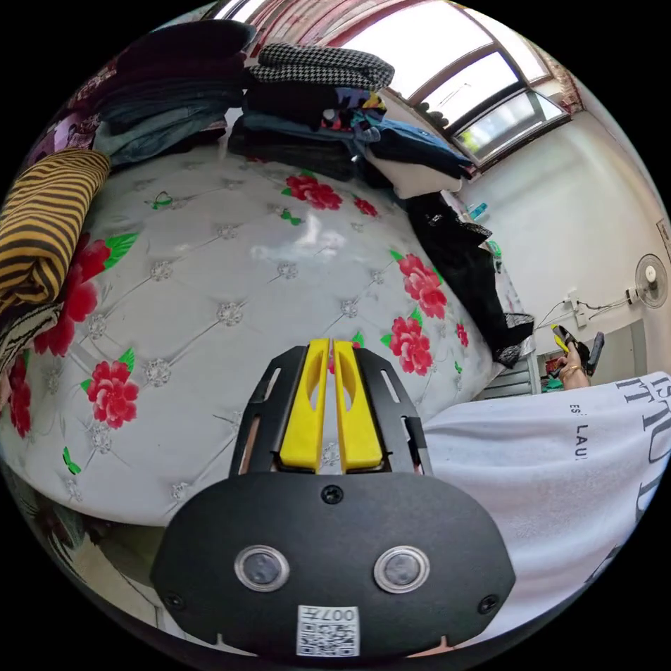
Query: Tell me how far it is between the point at (370,206) and the point at (362,248).
[A] 260 mm [B] 535 mm
Result: A
Query: Tell me how far it is between the point at (165,366) and the point at (425,279).
[A] 755 mm [B] 1630 mm
Result: A
Query: Tell me how far it is between the point at (386,177) and the point at (239,198).
[A] 354 mm [B] 956 mm [C] 582 mm
Result: C
Query: What distance separates the point at (386,177) from the camera?
[A] 166 mm [B] 633 mm [C] 85 mm [D] 324 mm
Result: B
Query: Is distance camera to the point at (370,206) smaller than 1400 mm?
[A] No [B] Yes
Result: B
Query: What depth does the camera see the point at (362,248) at?
[A] 1121 mm [B] 121 mm [C] 255 mm [D] 534 mm
Result: D
Query: Is the point at (239,198) at less than 200 mm from the camera?
[A] No [B] Yes
Result: A
Query: How far off is the point at (425,279) from whoever took this picture?
[A] 1375 mm [B] 2907 mm [C] 651 mm [D] 6144 mm
Result: C
